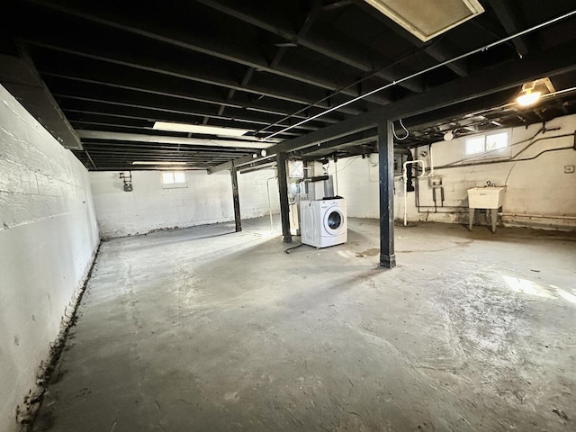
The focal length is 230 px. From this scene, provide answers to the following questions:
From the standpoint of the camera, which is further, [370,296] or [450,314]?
[370,296]

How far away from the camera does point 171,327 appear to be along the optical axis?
6.86 feet

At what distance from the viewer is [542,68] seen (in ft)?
6.12

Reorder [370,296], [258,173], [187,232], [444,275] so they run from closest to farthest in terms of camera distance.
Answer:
[370,296] → [444,275] → [187,232] → [258,173]

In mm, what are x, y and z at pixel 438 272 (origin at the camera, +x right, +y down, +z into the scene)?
(1957, 730, 3010)

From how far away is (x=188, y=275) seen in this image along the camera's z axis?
344cm

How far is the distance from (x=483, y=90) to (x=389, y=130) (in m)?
1.01

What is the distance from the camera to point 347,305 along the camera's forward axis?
228cm

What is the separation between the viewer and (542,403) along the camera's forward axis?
3.83ft

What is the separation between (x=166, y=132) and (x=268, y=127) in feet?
5.49

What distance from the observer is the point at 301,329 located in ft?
6.31

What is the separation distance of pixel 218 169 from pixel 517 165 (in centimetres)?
795

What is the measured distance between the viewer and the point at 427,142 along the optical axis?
6270 mm

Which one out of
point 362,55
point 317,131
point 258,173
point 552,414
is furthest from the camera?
point 258,173

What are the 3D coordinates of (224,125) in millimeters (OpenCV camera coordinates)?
(-954, -1360, 3486)

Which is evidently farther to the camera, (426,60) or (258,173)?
(258,173)

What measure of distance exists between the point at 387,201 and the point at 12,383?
3591 millimetres

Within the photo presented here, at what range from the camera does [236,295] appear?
2.66m

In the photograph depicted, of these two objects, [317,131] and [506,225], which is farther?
[506,225]

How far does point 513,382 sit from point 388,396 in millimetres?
721

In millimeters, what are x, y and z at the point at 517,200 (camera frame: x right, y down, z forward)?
(5086, -350, 5148)

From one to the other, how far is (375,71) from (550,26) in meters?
1.26

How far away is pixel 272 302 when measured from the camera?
2430 millimetres
